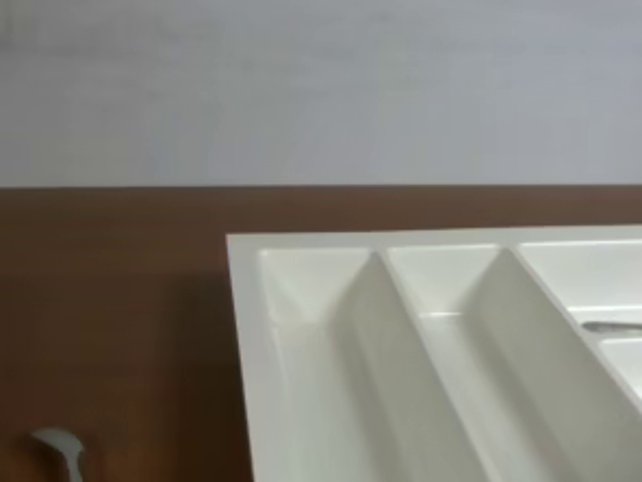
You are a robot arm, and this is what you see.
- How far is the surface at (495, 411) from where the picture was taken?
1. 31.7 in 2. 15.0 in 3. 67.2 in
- 2
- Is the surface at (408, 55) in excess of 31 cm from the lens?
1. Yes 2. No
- 1
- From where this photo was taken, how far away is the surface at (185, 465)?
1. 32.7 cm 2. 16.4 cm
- 1
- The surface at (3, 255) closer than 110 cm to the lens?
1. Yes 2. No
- 1
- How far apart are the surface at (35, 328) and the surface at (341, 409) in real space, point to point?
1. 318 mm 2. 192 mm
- 2
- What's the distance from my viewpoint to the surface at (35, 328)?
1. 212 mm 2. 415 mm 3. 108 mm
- 2
